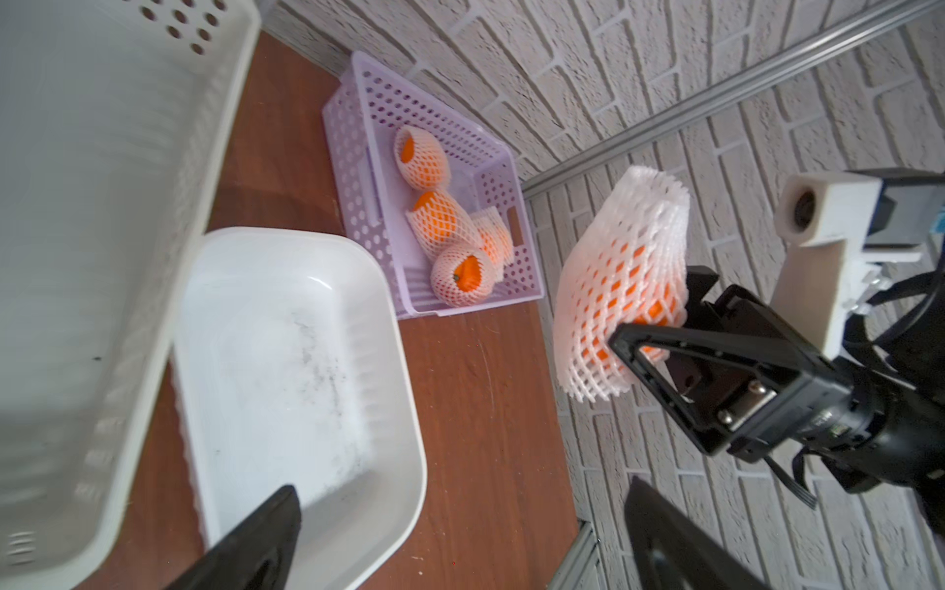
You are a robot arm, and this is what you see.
With respect to the fingertips, the smooth lilac plastic basket @ (372, 173) shows up on the left side of the frame.
The side of the image the white basket @ (119, 93) must move toward to reach the smooth lilac plastic basket @ (372, 173) is the right.
